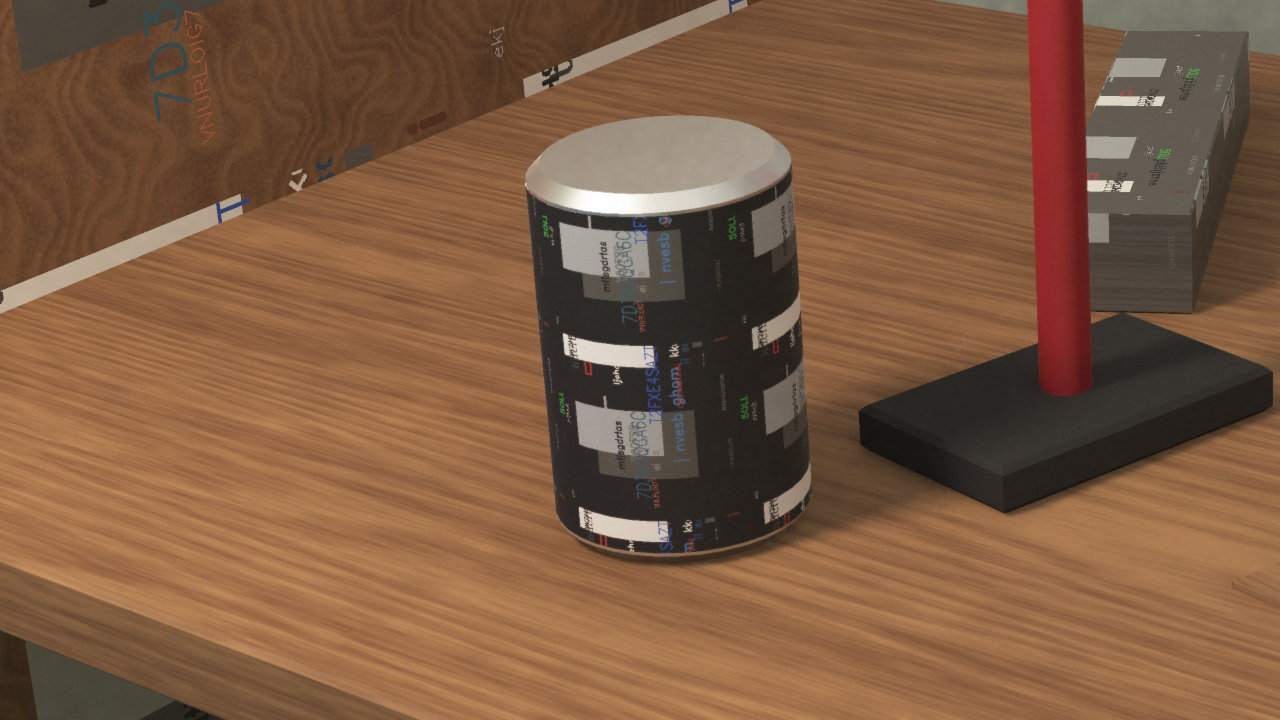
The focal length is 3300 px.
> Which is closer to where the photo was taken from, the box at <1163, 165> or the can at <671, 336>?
can
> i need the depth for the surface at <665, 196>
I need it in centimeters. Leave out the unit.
88.4
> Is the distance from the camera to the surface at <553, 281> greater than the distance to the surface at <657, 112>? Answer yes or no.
No.
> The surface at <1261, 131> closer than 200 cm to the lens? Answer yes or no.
Yes.
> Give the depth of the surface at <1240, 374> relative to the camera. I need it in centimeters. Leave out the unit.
98.2
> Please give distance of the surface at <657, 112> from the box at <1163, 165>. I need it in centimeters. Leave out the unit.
26.7
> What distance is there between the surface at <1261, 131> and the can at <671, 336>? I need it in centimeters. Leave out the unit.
40.6
